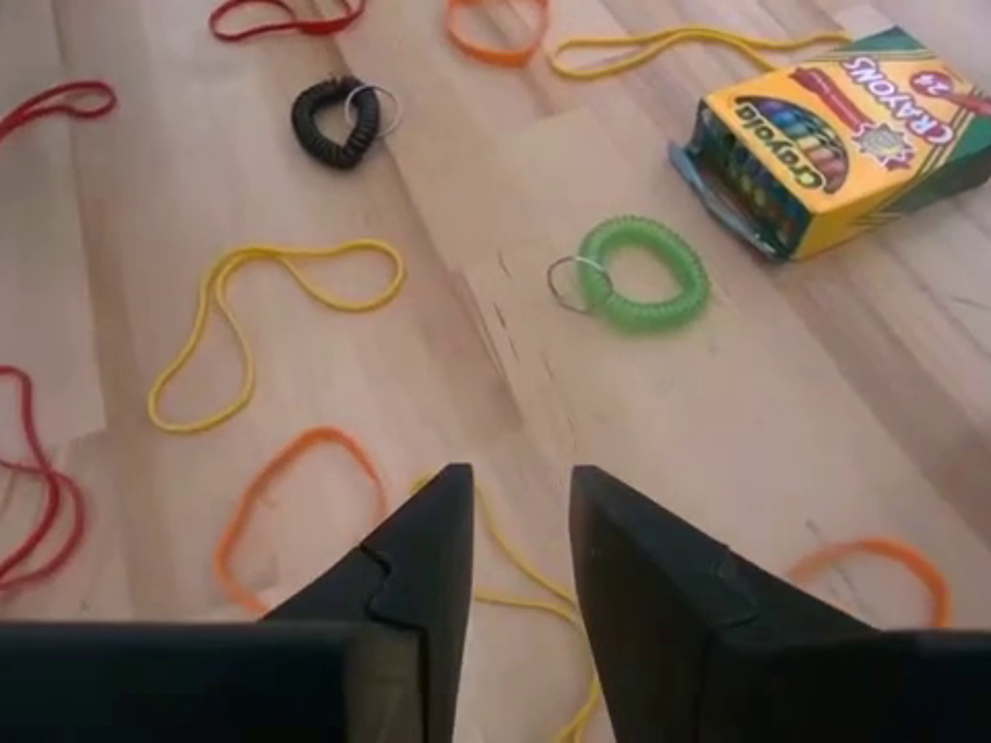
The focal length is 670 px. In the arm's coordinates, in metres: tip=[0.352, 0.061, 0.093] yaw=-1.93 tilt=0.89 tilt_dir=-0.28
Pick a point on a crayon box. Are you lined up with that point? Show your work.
Crayon box: at (857, 135)
Going straight down, the gripper lands at: (535, 613)
Offset right in the picture: about 0.130 m
Offset up in the picture: about 0.168 m
Picture right, in the arm's axes = (cos(yaw), sin(yaw)) = (cos(-1.93), sin(-1.93)) = (-0.352, -0.936)
Picture up, in the arm's axes = (-sin(yaw), cos(yaw)) = (0.936, -0.352)
Move = offset right * picture right + offset up * picture up = 0.130 * (-0.352, -0.936) + 0.168 * (0.936, -0.352) = (0.111, -0.181) m
New position = tip + move = (0.352, 0.061) + (0.111, -0.181) = (0.463, -0.120) m
Length of the move = sqrt(0.111^2 + (-0.181)^2) = 0.212 m
Lined up (within 0.02 m)? 0.212 >= 0.02, so no
